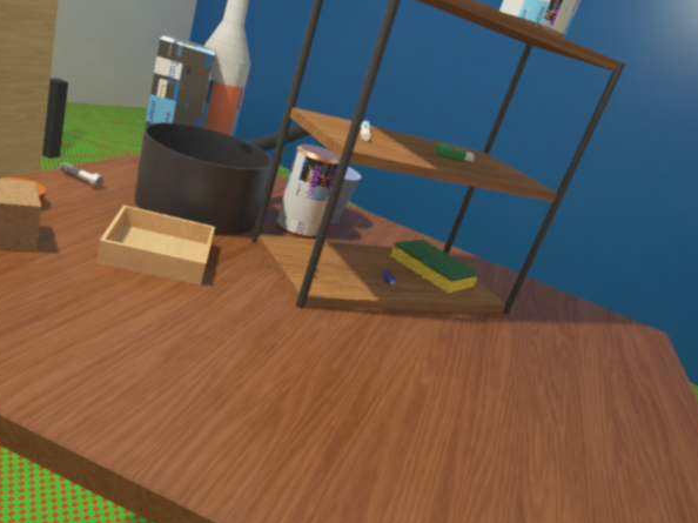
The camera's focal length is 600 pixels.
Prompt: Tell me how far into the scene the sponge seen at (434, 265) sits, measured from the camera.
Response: 32.8 in, roughly.

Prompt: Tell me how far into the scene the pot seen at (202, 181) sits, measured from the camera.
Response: 29.5 in, roughly.

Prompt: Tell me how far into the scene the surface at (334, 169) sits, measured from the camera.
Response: 33.3 in, roughly.

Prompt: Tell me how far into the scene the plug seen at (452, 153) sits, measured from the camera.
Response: 29.8 in, roughly.

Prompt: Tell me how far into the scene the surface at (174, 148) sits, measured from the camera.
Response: 34.4 in, roughly.

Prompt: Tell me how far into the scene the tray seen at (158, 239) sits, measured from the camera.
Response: 28.4 in, roughly.

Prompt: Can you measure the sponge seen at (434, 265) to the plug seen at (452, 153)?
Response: Roughly 6.4 in in a straight line.

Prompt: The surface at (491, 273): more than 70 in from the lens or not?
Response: no

